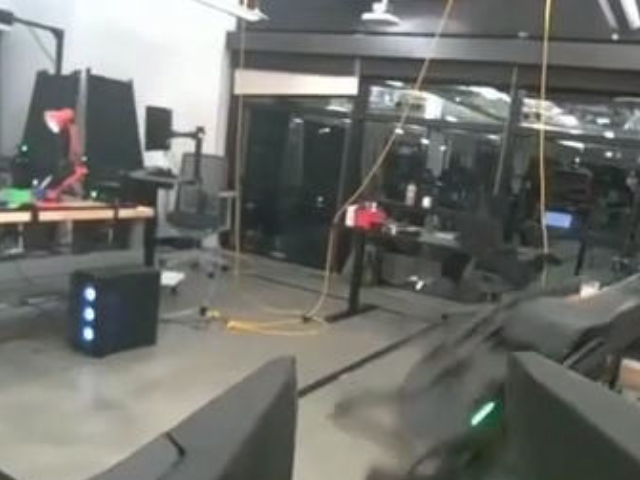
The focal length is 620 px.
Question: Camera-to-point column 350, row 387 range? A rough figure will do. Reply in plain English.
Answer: Relative to the camera, point column 350, row 387 sits at a depth of 3.8m.

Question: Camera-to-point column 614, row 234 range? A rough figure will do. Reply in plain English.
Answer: Relative to the camera, point column 614, row 234 sits at a depth of 4.7m.

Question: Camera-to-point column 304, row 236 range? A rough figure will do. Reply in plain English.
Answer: Relative to the camera, point column 304, row 236 sits at a depth of 5.8m.

